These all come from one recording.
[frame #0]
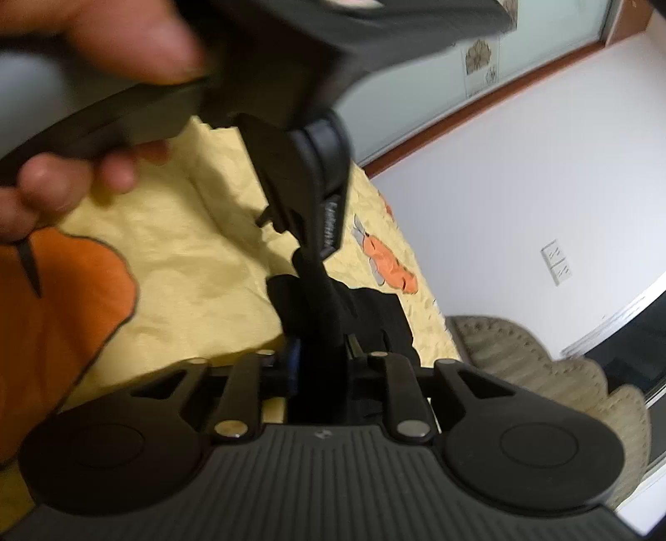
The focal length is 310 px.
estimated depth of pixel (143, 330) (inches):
3.7
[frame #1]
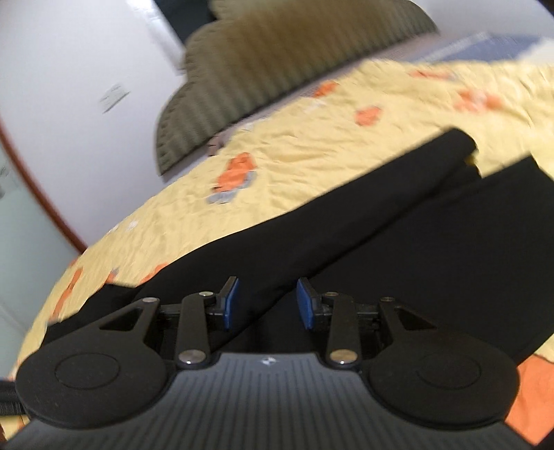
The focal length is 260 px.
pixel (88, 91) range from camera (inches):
40.0
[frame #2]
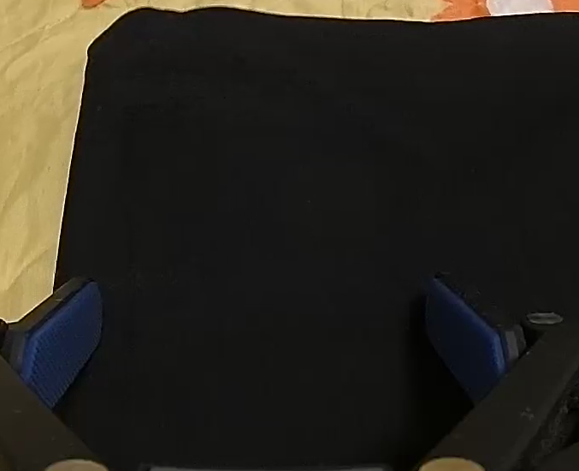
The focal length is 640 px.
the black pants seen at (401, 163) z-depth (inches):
7.3
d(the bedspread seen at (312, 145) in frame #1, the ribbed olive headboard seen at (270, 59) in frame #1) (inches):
40.9
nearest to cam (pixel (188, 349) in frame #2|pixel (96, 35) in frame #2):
pixel (188, 349) in frame #2
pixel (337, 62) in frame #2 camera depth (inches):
8.3
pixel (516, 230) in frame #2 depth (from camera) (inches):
6.5
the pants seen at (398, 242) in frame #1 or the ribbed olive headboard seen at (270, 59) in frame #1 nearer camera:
pants
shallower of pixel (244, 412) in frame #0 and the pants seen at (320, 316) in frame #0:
pixel (244, 412) in frame #0
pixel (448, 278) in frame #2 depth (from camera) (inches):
5.8
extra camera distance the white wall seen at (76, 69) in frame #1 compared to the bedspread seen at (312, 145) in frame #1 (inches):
21.9
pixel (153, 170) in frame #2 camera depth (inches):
7.5
